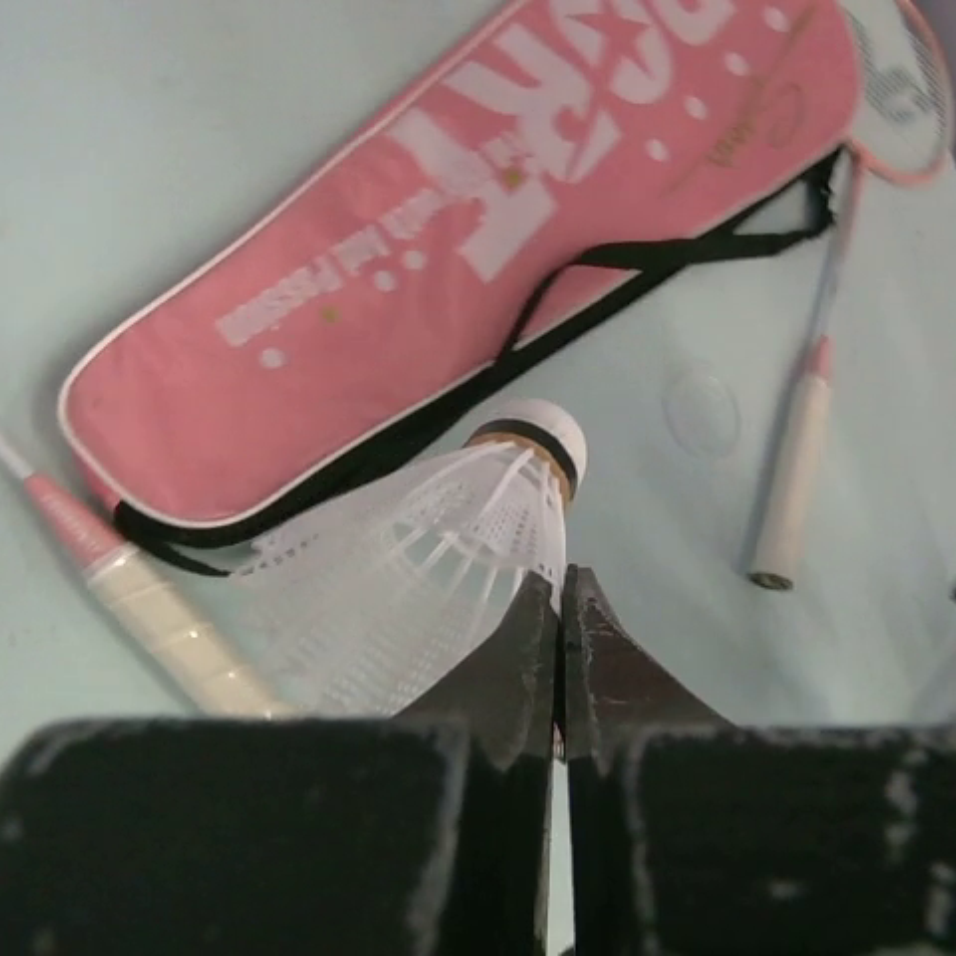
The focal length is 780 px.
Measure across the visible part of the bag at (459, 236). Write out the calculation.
Actual size ≈ 16.9 cm
Edges: (388, 108), (531, 366)
Apparent size = √((531 − 388)² + (366 − 108)²) = 295 px
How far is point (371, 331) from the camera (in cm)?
41.2
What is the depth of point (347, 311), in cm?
40.8
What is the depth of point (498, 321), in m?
0.450
